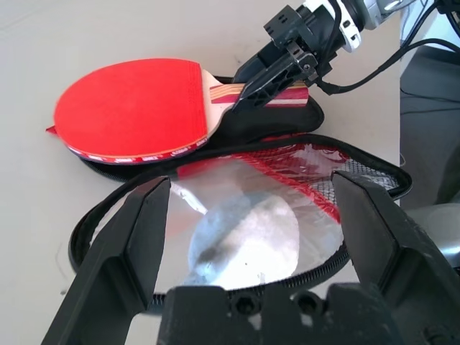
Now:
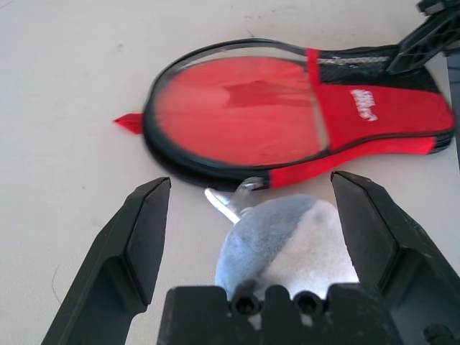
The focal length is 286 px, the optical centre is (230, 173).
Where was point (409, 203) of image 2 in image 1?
hidden
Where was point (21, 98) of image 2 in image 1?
[48, 109]
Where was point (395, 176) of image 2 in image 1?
hidden
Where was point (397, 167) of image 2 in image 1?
hidden
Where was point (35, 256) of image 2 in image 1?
[63, 246]
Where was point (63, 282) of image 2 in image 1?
hidden
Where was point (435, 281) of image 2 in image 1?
on the gripper
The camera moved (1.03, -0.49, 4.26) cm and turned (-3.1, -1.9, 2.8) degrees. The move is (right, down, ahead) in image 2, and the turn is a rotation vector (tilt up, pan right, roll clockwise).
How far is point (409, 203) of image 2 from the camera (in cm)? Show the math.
In image 1: hidden, so can't triangulate
Depth ≈ 24.2 cm
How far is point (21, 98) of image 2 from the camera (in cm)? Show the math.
In image 1: (48, 109)
Lens distortion: small
With the camera's turn undone = (48, 109) rotated by (3.1, 1.9, -2.8) degrees = (56, 103)
Shift in x = 56 − 21 = 35 px
Pixels from centre = 56 − 230 = -174 px
Depth = (focal length × move right − pixels from centre × move ahead) ÷ shift = (286 × 1.03 − (-174) × 4.26) ÷ 35 = (294.58 − (-741.24)) ÷ 35 = 1035.82 ÷ 35 = 29.6 cm
